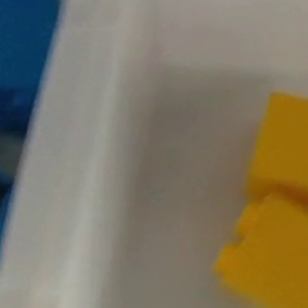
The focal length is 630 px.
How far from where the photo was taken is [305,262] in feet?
0.665

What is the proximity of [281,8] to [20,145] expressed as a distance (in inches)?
4.63

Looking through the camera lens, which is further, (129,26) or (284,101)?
(284,101)

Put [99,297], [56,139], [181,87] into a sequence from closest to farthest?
[56,139]
[99,297]
[181,87]

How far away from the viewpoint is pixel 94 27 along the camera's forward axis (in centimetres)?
18.5

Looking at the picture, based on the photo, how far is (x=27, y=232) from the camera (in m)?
0.166

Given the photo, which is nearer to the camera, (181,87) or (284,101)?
(284,101)

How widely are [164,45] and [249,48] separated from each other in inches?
1.31

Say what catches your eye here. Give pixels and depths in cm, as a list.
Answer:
- tray [59, 278]: 16.1 cm

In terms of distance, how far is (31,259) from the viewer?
0.163 metres

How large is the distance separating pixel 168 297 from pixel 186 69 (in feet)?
0.304

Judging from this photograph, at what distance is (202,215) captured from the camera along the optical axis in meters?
0.243

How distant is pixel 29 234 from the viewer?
166 millimetres

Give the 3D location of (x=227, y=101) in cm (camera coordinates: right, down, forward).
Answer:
(2.9, -2.2, 25.6)

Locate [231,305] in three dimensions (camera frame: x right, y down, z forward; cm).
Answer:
(2.7, 5.5, 23.1)

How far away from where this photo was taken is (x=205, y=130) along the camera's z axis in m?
0.254

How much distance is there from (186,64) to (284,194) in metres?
0.073

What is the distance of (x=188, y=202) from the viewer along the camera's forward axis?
245 mm
